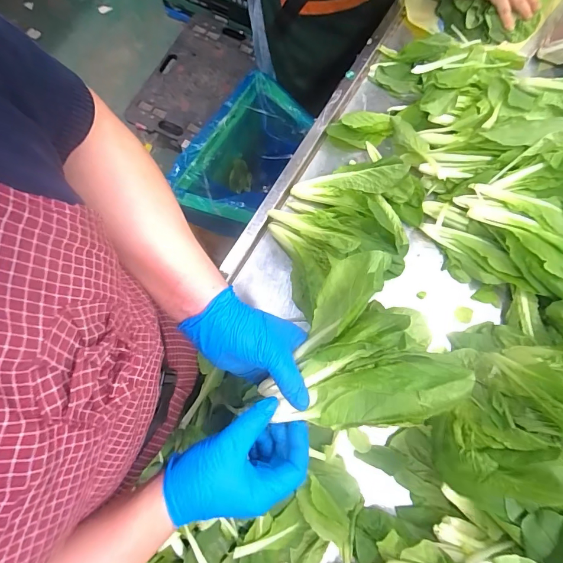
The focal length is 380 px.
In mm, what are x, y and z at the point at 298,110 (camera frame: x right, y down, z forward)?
(41, -405, 891)

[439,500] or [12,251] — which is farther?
[439,500]

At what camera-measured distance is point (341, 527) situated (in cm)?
45.3

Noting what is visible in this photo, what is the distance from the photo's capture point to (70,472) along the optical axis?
0.695 ft

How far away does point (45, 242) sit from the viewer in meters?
0.196

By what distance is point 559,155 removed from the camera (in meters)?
0.480

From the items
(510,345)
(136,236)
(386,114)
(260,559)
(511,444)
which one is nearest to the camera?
(136,236)

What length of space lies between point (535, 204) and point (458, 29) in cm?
37.8

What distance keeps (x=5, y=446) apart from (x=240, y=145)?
881 millimetres

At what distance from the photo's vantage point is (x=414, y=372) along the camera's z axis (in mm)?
342

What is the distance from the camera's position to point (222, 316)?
0.352 metres

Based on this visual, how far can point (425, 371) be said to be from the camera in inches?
13.45

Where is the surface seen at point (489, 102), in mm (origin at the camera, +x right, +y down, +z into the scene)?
(310, -267, 559)

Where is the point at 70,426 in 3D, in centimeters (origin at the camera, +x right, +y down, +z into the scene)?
(-11.6, 8.0, 20.6)

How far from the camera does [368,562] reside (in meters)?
0.451

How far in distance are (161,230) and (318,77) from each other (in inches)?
26.02

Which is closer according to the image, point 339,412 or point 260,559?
point 339,412

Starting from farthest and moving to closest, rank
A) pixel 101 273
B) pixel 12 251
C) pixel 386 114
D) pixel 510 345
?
pixel 386 114, pixel 510 345, pixel 101 273, pixel 12 251

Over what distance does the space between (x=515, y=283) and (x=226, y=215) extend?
0.560 metres

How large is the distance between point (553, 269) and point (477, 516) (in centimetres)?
31.6

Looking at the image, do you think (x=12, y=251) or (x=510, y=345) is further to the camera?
(x=510, y=345)

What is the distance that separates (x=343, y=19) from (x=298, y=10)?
86 mm

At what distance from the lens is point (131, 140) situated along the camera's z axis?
338 mm
